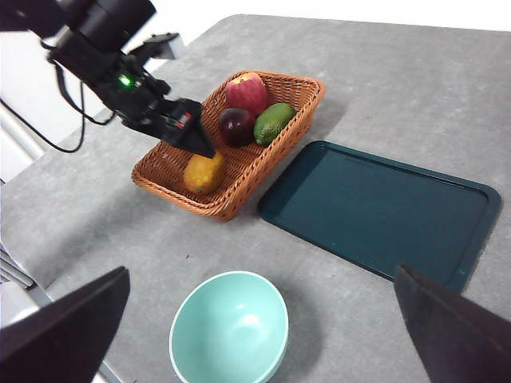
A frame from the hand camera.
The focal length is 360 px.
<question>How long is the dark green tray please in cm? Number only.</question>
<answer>27.1</answer>
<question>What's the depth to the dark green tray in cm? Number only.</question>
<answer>45.0</answer>
